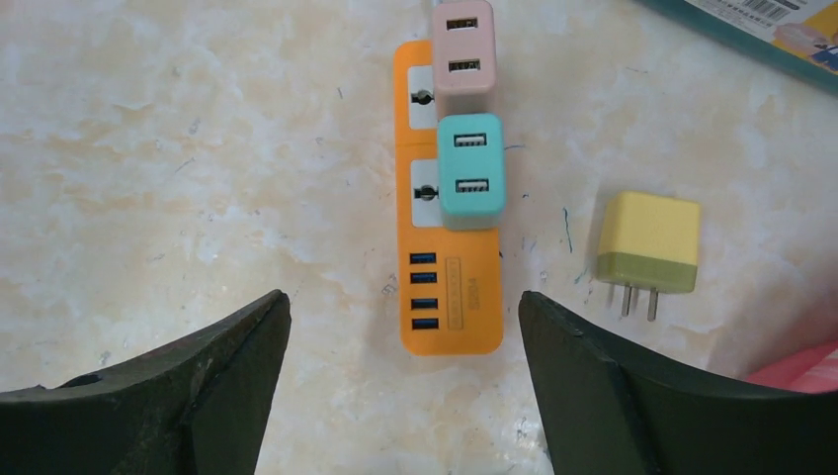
Camera directions only: what left/right, up/down and forward/back move takes the beige USB plug at pixel (463,19) to the teal USB plug at pixel (469,133)? [centimetres] Round it.
Answer:
0 to the right, 5 down, 1 back
To reach the orange power strip at pixel (449,259), which vertical direction in the picture must the beige USB plug at pixel (463,19) travel?
Answer:
down
Along the gripper's pointing axis, does a displacement of 3.1 centimeters bring the fingertips beyond the plane level with the orange power strip at pixel (449,259)? Reply YES or NO.
Answer:
NO
Gripper fixed: must the orange power strip at pixel (449,259) move left to align with it? Reply YES or NO.
Answer:
YES
